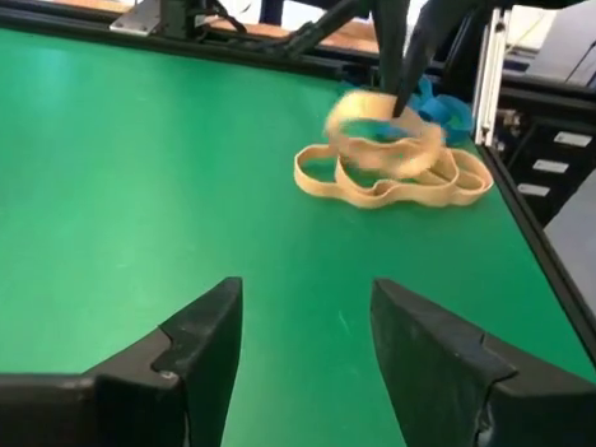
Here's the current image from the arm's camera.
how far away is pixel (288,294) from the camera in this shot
It's about 269 millimetres away.
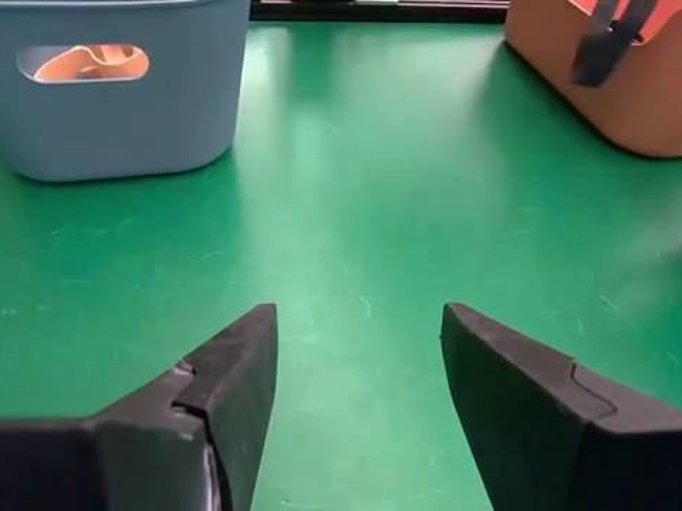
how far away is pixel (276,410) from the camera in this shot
It's about 215 millimetres away.
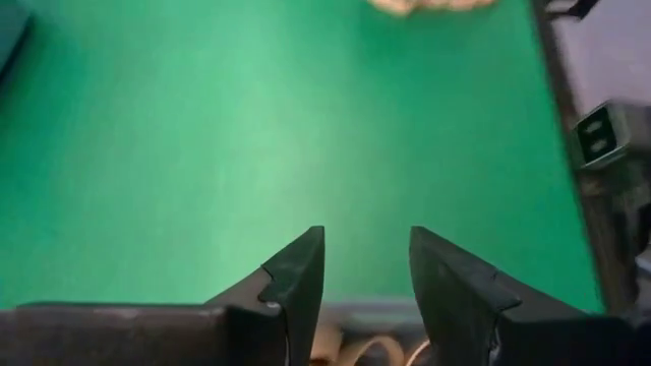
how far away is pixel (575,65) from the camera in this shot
It's about 344 millimetres away.
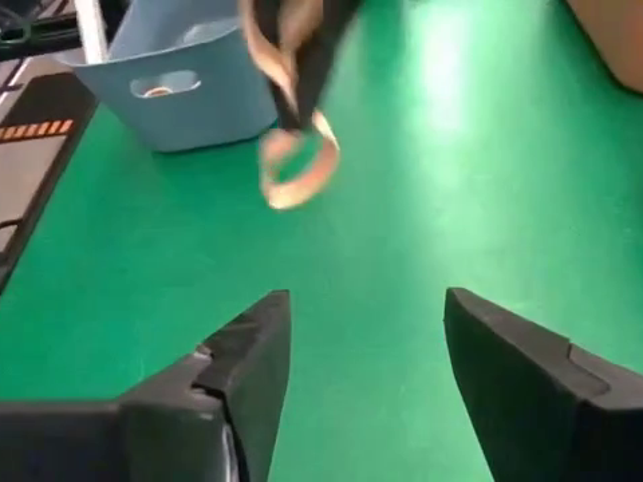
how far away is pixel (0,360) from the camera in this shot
It's about 352 millimetres away.
